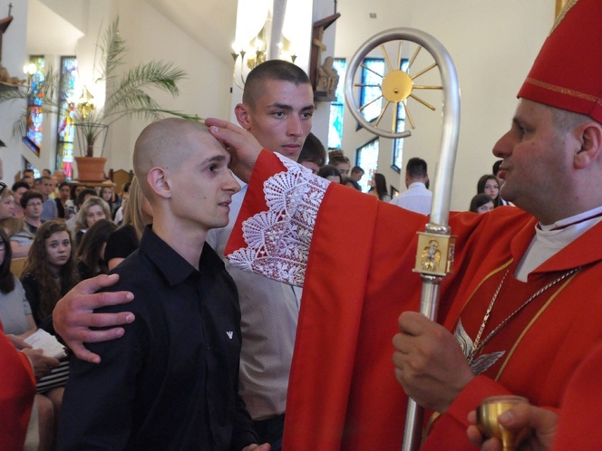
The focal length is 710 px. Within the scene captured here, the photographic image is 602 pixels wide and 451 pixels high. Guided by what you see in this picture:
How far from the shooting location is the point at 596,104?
5.04ft

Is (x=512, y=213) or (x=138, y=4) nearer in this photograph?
(x=512, y=213)

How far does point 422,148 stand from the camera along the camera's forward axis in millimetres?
11289

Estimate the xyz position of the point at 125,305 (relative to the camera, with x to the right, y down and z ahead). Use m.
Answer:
(-0.41, 0.19, 1.66)

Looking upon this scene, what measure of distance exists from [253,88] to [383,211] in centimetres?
81

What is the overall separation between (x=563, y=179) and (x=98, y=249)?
3706mm

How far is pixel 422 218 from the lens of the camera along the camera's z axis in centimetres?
192

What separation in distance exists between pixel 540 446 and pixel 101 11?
679 inches

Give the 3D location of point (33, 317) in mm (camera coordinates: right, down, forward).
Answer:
(-1592, 548, 4230)

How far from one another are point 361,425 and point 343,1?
48.1 feet

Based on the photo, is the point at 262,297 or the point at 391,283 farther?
the point at 262,297

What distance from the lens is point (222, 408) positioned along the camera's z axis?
5.98 feet

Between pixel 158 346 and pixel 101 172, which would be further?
pixel 101 172

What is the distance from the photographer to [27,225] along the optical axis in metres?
7.13

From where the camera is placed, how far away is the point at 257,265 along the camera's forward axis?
1.86m

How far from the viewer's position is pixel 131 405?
1.62 m

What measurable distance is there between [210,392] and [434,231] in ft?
2.32

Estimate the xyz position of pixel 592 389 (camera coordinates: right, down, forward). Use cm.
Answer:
(50, 28, 122)

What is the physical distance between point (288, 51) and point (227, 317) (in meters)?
7.12

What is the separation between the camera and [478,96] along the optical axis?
10325 millimetres

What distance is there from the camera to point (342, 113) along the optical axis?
18681 mm

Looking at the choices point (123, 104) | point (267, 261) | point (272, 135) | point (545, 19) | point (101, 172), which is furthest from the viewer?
point (123, 104)

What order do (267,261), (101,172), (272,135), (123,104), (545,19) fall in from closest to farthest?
(267,261) < (272,135) < (545,19) < (101,172) < (123,104)
